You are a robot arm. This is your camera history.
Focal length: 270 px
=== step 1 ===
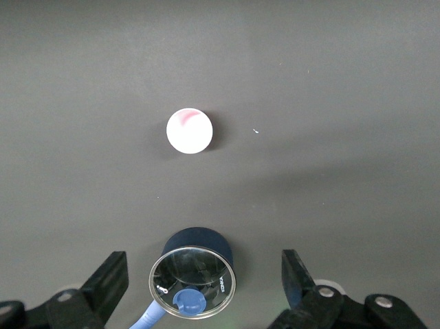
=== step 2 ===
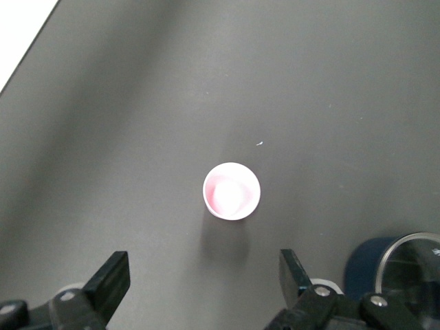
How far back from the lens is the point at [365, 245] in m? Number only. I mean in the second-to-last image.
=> 0.588
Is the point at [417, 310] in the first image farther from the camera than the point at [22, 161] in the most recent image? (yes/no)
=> yes
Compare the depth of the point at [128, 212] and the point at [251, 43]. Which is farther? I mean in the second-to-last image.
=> point at [128, 212]
